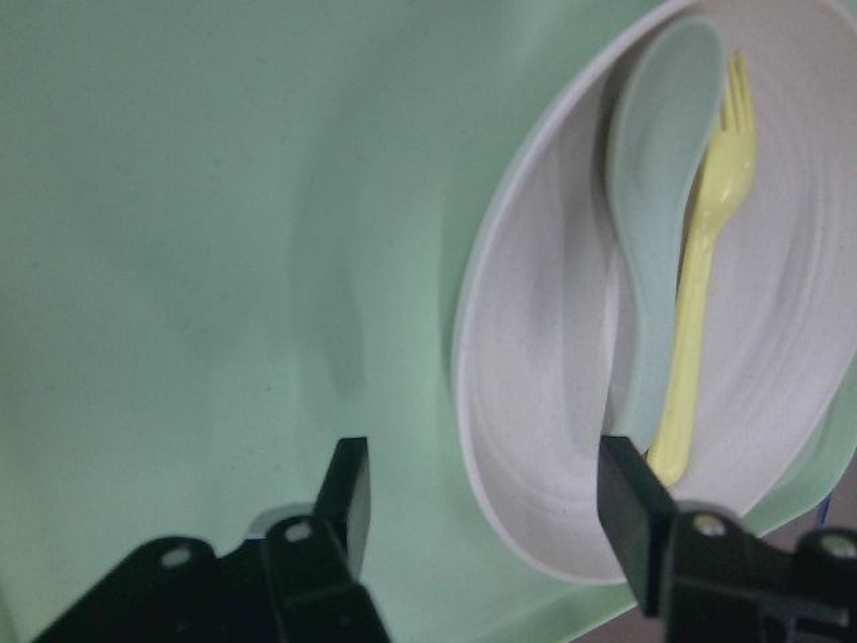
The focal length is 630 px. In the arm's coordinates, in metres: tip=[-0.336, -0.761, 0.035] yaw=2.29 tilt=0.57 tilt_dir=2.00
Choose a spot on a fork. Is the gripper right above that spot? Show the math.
Fork: pixel (727, 170)
Spot straight below the gripper: (426, 421)
Gap right in the image ~ 0.102 m
Gap up in the image ~ 0.065 m
Image right, in the arm's axes = (cos(yaw), sin(yaw)) = (cos(2.29), sin(2.29)) = (-0.659, 0.752)
Image up, in the arm's axes = (-sin(yaw), cos(yaw)) = (-0.752, -0.659)
Move = gap right * image right + gap up * image up = 0.102 * (-0.659, 0.752) + 0.065 * (-0.752, -0.659) = (-0.116, 0.034) m
Target = tip + move = (-0.336, -0.761) + (-0.116, 0.034) = (-0.452, -0.727) m
Length of the move = sqrt((-0.116)**2 + 0.034**2) = 0.121 m
Lined up (within 0.02 m)? 0.121 >= 0.02, so no
